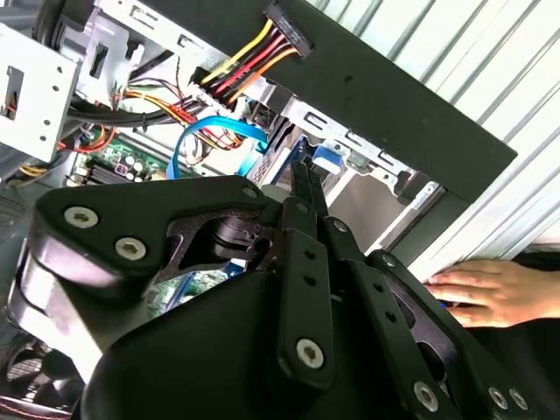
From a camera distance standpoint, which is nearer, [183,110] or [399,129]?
[399,129]

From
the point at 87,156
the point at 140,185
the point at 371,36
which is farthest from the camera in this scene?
the point at 87,156

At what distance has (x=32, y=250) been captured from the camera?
0.067 meters

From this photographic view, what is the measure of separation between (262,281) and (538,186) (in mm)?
435

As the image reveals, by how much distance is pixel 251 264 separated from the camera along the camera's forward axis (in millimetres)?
116

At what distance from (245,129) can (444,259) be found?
1.122 feet

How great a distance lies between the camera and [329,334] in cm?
7.0

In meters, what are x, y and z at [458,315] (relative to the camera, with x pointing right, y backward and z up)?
(0.221, -0.422, -0.132)

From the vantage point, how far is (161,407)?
0.169ft

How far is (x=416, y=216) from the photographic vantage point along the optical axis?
209 millimetres

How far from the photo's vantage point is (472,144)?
0.181m

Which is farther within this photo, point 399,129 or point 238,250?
point 399,129

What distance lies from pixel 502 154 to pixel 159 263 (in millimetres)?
188

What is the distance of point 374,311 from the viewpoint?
84 millimetres

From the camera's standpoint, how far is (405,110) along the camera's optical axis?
0.172 metres

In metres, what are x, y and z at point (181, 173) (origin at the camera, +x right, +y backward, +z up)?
(-0.102, -0.364, 0.036)

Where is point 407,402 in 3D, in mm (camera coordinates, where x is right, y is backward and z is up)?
(24, -63, -35)

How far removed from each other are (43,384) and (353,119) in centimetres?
40.3

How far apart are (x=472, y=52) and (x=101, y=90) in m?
0.333

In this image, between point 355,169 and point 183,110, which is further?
point 183,110

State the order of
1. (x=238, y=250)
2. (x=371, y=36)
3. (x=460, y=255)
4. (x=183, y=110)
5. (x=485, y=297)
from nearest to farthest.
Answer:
1. (x=238, y=250)
2. (x=183, y=110)
3. (x=371, y=36)
4. (x=485, y=297)
5. (x=460, y=255)

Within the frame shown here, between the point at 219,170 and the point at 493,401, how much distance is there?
0.326 meters

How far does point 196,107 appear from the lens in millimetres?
280
